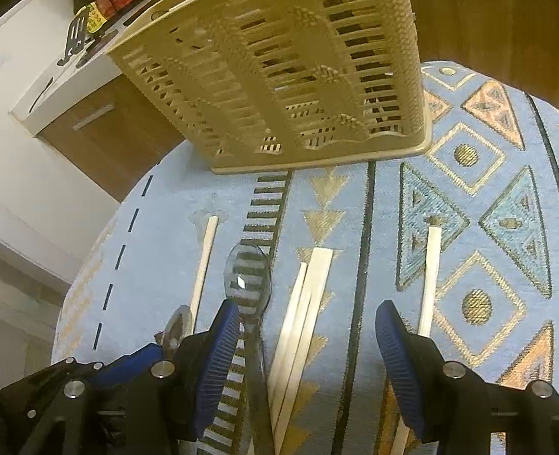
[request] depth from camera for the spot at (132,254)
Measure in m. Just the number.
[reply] 0.279
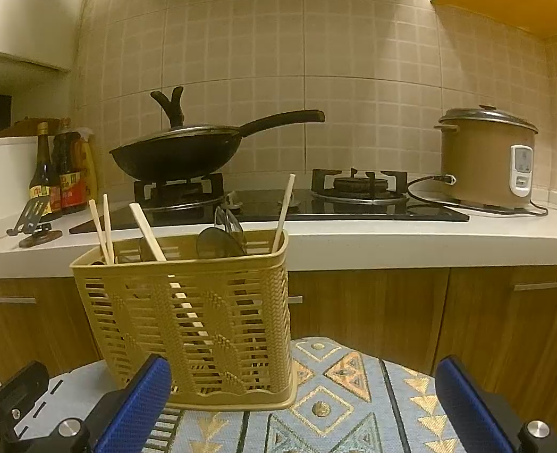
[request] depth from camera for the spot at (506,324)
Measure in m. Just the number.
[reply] 0.468
